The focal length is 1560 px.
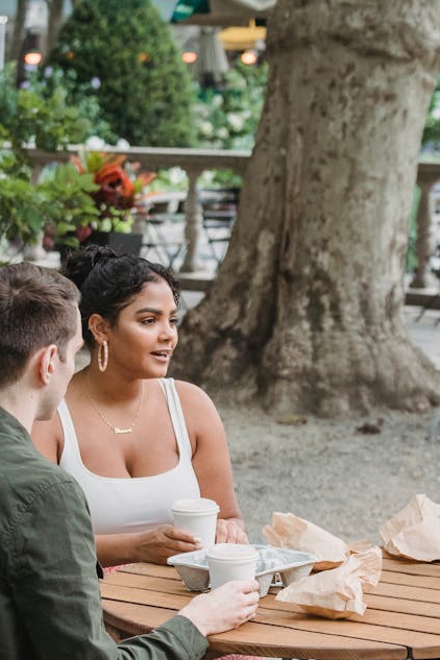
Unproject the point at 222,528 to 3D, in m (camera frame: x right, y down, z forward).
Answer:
(0.01, 0.47, 3.71)

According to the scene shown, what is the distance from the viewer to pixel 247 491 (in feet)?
25.0

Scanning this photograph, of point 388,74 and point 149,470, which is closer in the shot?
point 149,470

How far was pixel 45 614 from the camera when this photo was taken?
247 cm

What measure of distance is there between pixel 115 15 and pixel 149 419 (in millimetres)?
14605

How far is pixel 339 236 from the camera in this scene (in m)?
9.06

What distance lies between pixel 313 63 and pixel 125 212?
1617 millimetres

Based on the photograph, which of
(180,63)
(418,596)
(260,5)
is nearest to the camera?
(418,596)

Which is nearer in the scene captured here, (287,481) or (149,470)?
(149,470)

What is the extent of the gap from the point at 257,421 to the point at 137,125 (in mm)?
9968

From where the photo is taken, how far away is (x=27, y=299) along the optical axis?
8.83 feet

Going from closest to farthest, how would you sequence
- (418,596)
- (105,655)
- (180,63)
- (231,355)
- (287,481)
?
1. (105,655)
2. (418,596)
3. (287,481)
4. (231,355)
5. (180,63)

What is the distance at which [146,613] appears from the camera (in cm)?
308

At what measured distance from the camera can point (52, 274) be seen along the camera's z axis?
2801mm

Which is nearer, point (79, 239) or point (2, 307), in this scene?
point (2, 307)

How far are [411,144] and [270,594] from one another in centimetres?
626

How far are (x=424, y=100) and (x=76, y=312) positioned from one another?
6.79 m

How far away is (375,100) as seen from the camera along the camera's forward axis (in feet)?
29.6

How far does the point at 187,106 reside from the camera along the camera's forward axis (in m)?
18.9

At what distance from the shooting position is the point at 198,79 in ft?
97.7

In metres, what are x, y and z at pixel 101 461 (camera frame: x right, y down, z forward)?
(-0.30, 0.33, 3.91)

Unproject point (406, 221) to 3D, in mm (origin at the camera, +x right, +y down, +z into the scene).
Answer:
(1107, -645, 9256)

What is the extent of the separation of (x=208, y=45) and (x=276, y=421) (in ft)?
65.5
